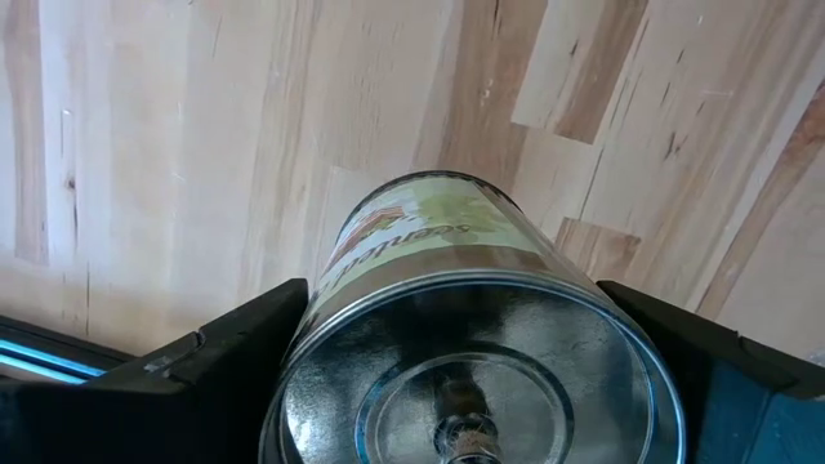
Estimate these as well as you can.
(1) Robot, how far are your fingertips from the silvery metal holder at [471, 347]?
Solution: 3.4 cm
